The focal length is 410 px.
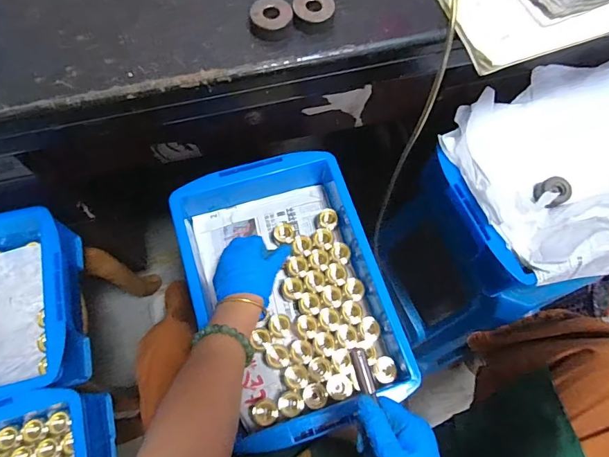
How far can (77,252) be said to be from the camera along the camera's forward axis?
638 mm

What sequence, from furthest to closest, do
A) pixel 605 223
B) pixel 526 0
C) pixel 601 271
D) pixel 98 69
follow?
pixel 601 271 > pixel 605 223 > pixel 526 0 > pixel 98 69

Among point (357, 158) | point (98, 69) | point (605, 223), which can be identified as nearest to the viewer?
point (98, 69)

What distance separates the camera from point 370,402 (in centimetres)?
35.9

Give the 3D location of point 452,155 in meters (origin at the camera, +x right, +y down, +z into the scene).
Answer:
(0.213, -0.105, 0.590)

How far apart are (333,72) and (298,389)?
0.380 m

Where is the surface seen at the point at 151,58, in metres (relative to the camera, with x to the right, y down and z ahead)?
(-0.143, -0.158, 0.382)

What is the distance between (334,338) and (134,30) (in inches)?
16.63

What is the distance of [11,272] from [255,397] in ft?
1.332

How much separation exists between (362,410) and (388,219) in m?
0.601

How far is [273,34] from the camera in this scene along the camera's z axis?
0.396 m

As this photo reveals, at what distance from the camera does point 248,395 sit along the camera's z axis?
21.00 inches

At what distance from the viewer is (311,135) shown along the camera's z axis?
0.832m

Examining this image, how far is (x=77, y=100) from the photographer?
36.2 cm

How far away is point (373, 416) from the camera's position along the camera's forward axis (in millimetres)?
352

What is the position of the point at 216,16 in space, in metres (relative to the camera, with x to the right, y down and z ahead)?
(-0.087, -0.210, 0.407)

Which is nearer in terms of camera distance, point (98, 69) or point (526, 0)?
point (98, 69)

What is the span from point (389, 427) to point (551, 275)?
33.2cm

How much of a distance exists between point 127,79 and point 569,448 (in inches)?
22.33

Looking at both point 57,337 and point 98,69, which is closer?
point 98,69

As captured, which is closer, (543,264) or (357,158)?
(543,264)

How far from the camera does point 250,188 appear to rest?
0.604 m

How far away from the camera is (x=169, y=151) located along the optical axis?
0.590 metres
